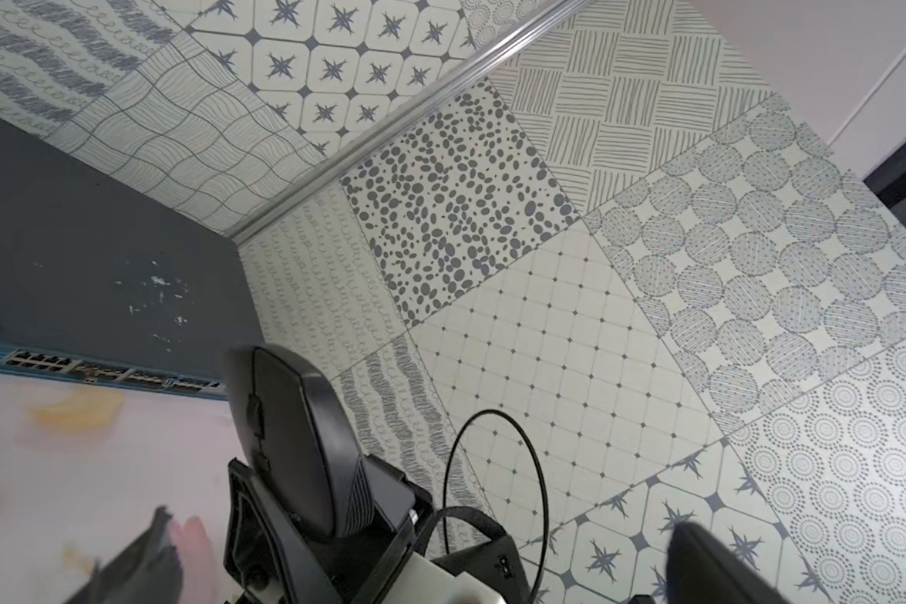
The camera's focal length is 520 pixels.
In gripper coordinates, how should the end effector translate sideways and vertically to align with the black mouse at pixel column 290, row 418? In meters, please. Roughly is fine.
0.05 m to the left and 0.05 m down
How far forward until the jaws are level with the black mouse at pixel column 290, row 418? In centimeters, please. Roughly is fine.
8 cm
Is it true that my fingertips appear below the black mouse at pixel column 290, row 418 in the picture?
yes
